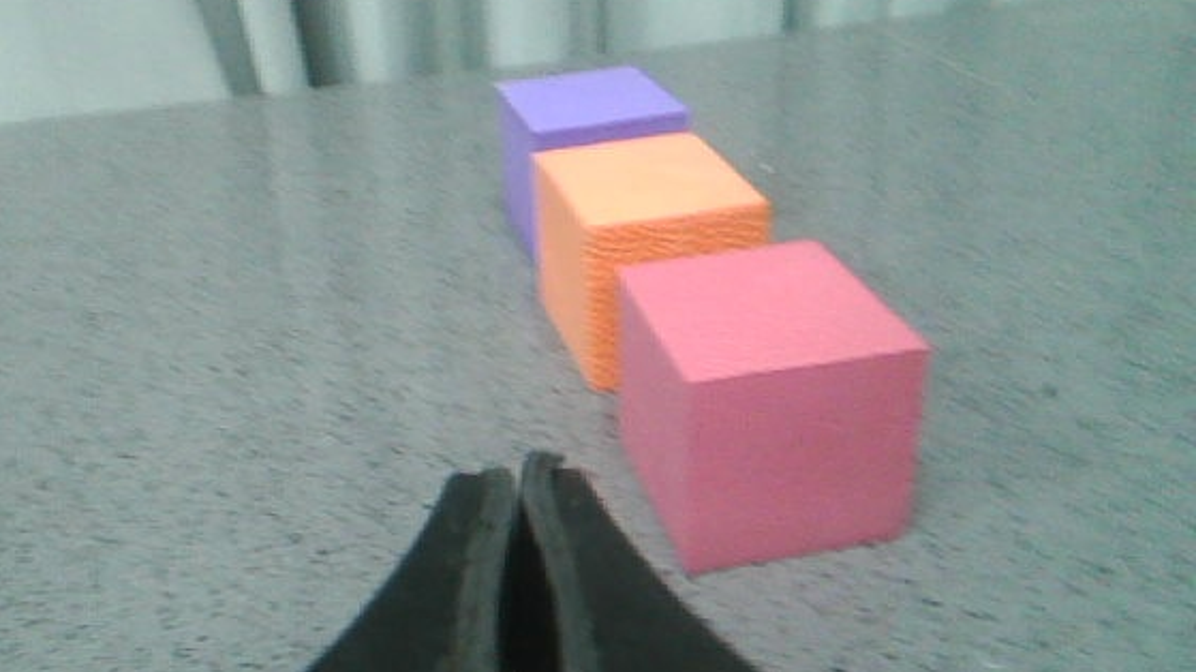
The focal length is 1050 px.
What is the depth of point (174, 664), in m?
0.250
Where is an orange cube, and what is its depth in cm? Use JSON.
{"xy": [623, 204], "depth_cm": 32.4}
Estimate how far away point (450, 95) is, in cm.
60.7
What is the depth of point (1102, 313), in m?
0.362
